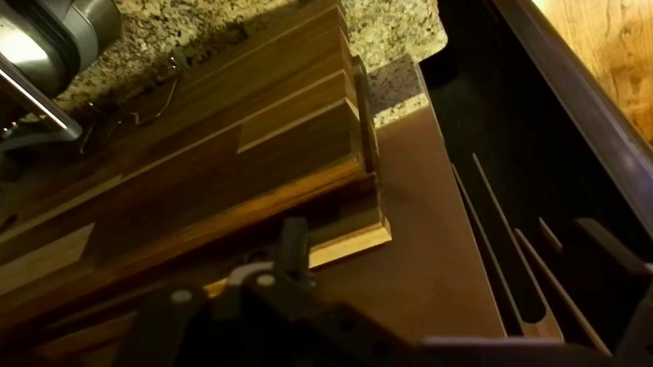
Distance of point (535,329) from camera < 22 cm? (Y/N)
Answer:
N
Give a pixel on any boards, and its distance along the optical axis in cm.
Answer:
(178,181), 44.8 cm
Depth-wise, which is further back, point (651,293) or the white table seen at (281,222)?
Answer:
I don't see the white table anywhere in the frame.
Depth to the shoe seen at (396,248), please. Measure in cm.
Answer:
This image doesn't seem to have a shoe in it.
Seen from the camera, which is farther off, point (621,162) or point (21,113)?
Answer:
point (21,113)
